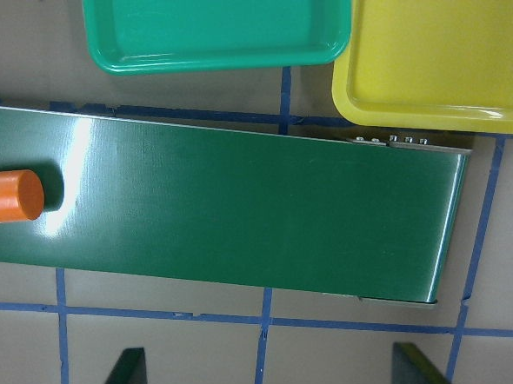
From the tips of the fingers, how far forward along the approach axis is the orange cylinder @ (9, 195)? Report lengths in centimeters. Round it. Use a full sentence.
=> Moving straight along its axis, the tool tip reaches the level of the orange cylinder @ (9, 195) after 19 cm.
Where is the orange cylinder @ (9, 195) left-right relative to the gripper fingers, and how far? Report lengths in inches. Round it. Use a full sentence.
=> Compared with the fingertips, the orange cylinder @ (9, 195) sits off to the side by 8 in to the left.
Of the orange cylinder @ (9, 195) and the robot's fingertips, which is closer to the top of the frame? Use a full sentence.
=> The orange cylinder @ (9, 195) is closer to the top edge than the robot's fingertips.
